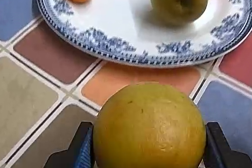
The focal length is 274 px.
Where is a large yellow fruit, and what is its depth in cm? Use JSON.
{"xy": [150, 137], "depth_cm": 9.8}
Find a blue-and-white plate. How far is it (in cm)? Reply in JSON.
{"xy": [107, 41], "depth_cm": 21.1}
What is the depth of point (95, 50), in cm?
20.0
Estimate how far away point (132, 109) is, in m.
0.10
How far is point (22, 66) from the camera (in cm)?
20.0
